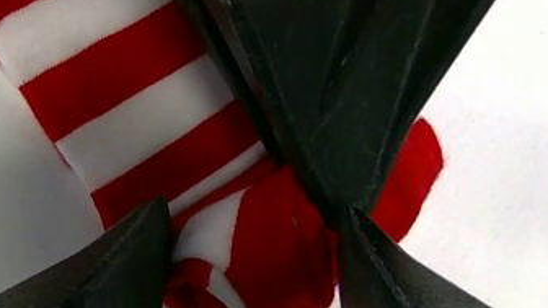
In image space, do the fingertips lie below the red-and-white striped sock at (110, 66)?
Yes.
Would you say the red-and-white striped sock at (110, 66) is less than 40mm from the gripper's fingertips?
No.
